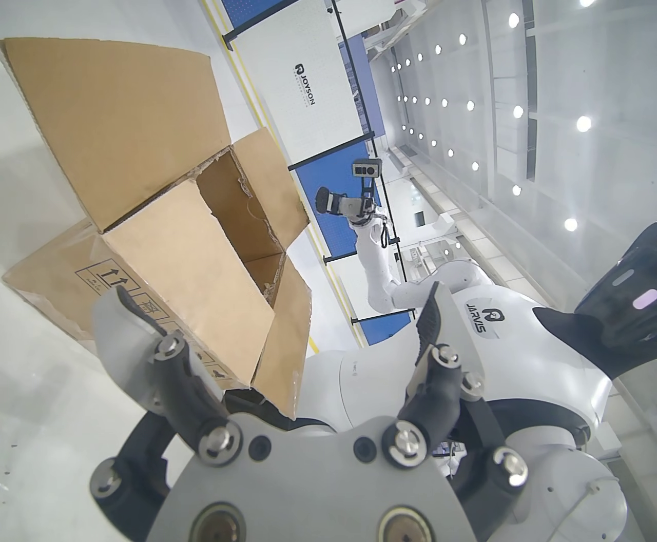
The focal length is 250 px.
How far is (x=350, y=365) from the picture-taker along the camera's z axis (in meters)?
0.58

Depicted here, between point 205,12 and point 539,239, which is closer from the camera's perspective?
point 205,12

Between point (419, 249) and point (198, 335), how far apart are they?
6813 mm

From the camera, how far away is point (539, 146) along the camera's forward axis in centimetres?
400.4

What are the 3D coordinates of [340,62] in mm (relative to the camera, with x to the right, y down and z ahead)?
(265, -2136, 2364)

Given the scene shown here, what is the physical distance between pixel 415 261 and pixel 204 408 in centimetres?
673.7

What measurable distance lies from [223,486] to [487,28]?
6712mm

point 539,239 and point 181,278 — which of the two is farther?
point 539,239

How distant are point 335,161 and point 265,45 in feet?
4.42

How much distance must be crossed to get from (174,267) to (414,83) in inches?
323.10

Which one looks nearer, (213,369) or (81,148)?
(81,148)

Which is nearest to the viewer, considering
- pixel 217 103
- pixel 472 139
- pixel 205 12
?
pixel 217 103

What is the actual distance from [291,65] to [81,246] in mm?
3111

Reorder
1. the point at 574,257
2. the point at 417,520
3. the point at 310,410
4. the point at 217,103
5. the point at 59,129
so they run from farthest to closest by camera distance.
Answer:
1. the point at 574,257
2. the point at 310,410
3. the point at 217,103
4. the point at 59,129
5. the point at 417,520

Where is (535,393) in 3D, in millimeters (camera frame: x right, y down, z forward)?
(318, 169, 330)

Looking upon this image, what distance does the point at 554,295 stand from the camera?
4340 mm

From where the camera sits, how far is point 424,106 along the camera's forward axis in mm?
6251

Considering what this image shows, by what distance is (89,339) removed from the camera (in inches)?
10.26

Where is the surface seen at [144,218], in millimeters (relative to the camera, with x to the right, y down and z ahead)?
(-147, -50, 209)

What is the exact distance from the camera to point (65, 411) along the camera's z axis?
0.796 ft

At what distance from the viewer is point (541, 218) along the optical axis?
14.578ft

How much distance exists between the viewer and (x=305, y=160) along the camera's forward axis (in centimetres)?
298.7

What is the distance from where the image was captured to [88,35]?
94.5 centimetres
